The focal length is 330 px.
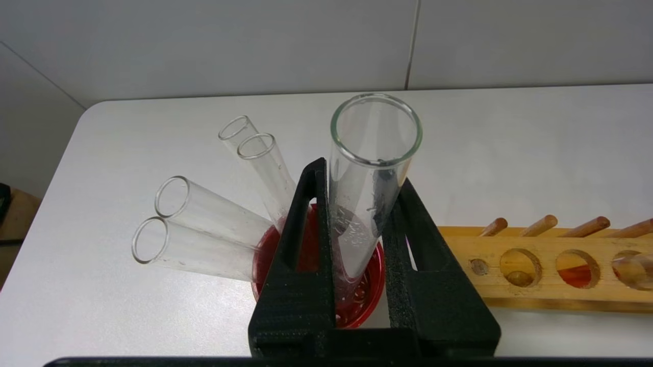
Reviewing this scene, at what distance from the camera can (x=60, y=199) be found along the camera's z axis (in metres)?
0.357

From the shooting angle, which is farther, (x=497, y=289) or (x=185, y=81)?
(x=185, y=81)

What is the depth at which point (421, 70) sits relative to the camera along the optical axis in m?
0.333

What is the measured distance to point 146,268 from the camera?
12.24 inches

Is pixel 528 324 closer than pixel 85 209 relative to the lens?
Yes

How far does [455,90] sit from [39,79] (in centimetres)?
48.2

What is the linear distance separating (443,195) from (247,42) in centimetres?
23.6

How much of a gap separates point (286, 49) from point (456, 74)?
0.568ft

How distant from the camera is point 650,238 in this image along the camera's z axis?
0.660 ft

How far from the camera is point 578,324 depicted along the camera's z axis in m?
0.247

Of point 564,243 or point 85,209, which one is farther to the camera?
point 85,209

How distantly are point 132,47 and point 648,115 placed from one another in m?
0.509

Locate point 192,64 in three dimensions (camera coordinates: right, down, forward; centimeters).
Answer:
(-13.9, -12.4, 34.8)

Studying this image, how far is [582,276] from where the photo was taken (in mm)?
195

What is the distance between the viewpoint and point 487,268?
0.189 meters

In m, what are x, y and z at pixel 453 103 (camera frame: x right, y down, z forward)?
(0.137, -0.081, 0.344)

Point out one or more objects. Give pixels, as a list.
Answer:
- emptied clear glass tube (368, 168)

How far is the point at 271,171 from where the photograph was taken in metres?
0.158
